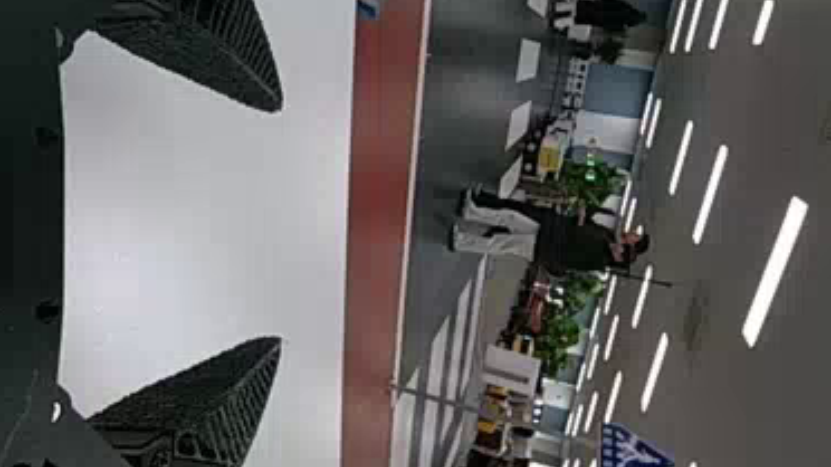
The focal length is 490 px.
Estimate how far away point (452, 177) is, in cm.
428.6
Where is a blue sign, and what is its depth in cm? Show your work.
Pixel: (631, 461)
Opposite edges: (597, 449), (670, 459)
Apparent size = sqrt((670 - 597)**2 + (459 - 449)**2) = 74 px
True size ~ 48.0 cm
Distance = focal length * true size / apparent size = 490 * 48.0 / 74 = 317.8 cm
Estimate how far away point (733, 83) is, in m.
6.092
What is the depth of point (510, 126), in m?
6.886
